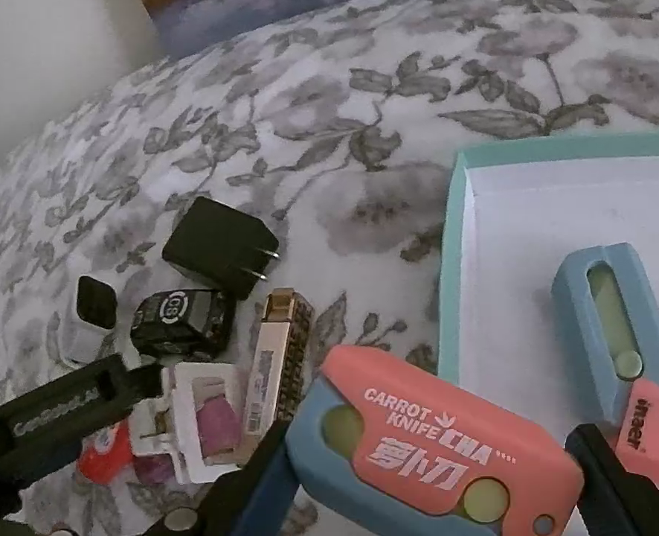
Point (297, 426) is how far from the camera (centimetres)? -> Roughly 9.9 cm
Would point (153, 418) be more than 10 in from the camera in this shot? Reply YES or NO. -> NO
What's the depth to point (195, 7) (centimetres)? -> Roughly 41.8 cm
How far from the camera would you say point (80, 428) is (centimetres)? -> Roughly 13.7 cm
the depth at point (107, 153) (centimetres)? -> Roughly 42.3 cm
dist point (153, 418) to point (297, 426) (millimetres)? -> Roughly 112 mm
